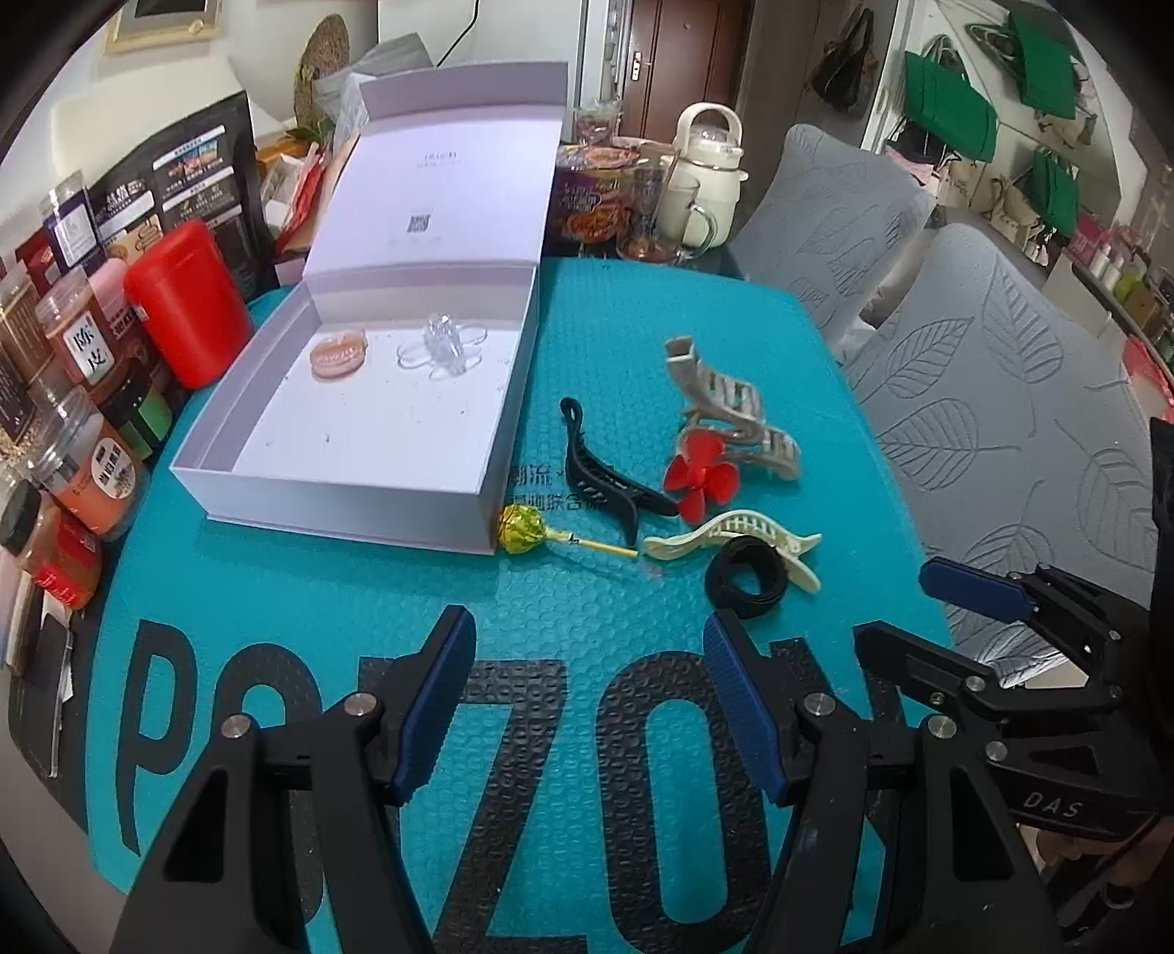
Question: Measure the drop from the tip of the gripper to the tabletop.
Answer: 9.9 cm

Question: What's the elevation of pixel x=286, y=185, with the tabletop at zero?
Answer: 12.2 cm

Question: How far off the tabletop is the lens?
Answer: 22.7 cm

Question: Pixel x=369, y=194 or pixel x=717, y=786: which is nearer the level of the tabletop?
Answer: pixel x=717, y=786

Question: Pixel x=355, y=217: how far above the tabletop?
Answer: 8.9 cm

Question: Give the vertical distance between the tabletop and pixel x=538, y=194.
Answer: 9.6 cm

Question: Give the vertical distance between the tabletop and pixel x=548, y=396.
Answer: 0.0 cm

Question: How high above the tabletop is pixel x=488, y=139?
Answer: 13.7 cm

